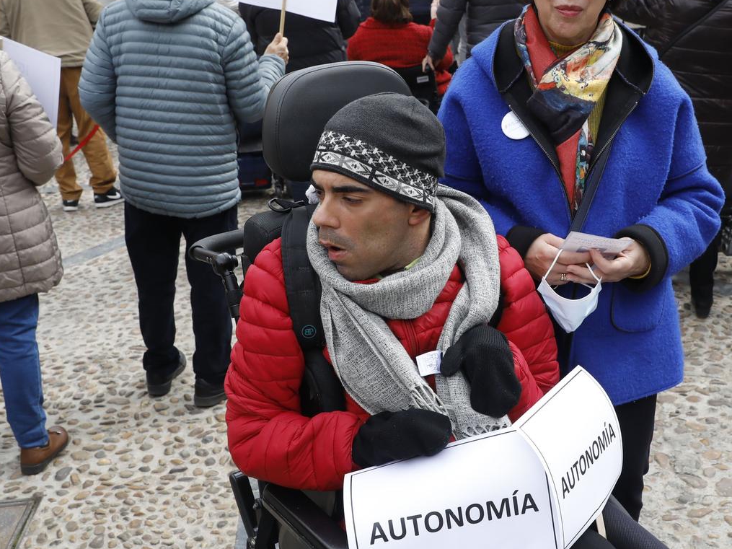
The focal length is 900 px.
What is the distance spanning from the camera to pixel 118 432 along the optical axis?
394 centimetres

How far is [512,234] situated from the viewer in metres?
2.06

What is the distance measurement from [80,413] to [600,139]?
2888mm

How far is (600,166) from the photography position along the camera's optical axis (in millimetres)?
2076

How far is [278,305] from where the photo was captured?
1.78 metres

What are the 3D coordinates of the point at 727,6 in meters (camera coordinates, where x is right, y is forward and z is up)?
(1.79, 4.26, 1.33)

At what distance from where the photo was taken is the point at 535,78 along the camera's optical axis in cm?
207

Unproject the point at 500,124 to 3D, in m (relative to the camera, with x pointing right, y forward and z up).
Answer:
(0.32, 2.09, 0.36)

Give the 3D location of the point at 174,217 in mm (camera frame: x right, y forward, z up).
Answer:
(-822, 3938, 251)

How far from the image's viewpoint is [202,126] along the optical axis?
3.75 meters

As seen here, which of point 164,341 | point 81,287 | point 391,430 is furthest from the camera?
point 81,287

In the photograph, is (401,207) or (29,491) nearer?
(401,207)

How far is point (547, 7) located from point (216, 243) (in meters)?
1.05

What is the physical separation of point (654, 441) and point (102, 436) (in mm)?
2301

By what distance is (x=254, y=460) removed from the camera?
177 centimetres

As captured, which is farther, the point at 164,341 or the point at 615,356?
the point at 164,341

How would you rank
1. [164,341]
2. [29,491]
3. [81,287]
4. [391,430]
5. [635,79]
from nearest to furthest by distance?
[391,430]
[635,79]
[29,491]
[164,341]
[81,287]

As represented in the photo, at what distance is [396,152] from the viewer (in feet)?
5.46

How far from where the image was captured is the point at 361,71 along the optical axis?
2.08 metres

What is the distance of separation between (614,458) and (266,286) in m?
0.78

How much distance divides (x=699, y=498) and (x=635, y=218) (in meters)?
1.52

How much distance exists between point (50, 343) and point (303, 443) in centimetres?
351
